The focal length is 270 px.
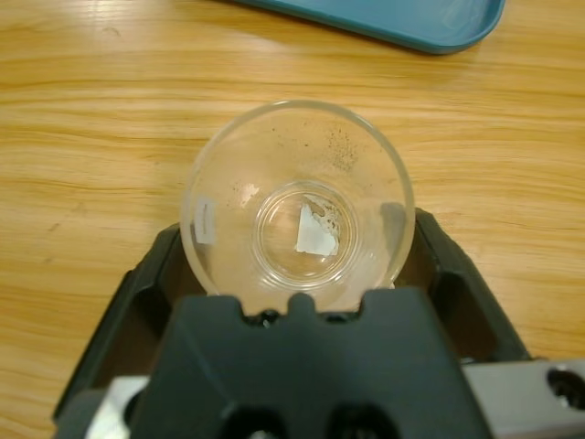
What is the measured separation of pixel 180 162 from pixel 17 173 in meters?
0.119

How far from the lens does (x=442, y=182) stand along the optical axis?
16.1cm

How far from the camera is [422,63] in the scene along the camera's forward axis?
0.167m

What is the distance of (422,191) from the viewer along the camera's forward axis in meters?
0.162

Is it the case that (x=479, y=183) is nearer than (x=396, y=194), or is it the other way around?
(x=396, y=194)

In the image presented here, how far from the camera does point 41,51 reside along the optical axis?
0.616 ft

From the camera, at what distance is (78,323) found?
17.2 centimetres

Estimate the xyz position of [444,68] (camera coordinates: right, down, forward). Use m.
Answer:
(0.090, -0.104, 0.166)

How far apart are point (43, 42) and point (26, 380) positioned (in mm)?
238

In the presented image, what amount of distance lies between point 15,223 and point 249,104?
0.179 metres

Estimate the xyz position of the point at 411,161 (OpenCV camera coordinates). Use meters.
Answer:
(0.068, -0.046, 0.163)

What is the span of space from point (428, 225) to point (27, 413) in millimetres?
268

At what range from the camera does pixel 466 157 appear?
16.1 centimetres

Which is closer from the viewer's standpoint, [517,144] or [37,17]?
[517,144]

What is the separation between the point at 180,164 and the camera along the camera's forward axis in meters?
0.174

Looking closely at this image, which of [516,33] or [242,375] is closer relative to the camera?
[242,375]

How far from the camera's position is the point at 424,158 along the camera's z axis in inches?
6.42
